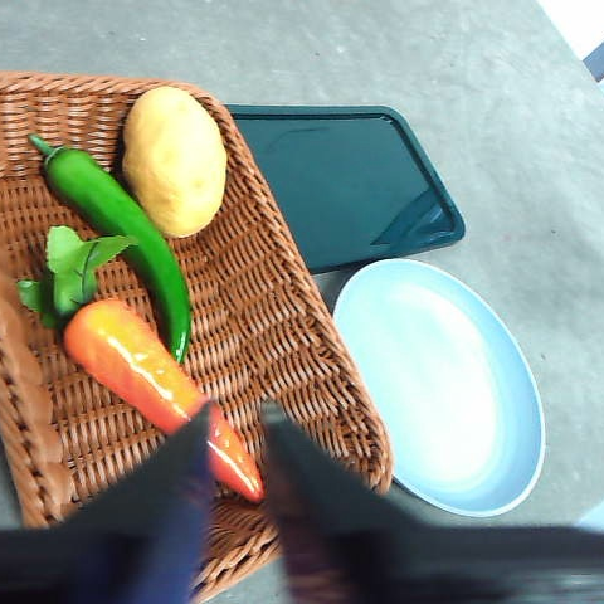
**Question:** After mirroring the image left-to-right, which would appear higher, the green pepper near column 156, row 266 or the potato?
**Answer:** The potato

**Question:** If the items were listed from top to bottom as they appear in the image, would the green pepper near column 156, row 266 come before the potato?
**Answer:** No

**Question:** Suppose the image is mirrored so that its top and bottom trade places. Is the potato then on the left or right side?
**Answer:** Left

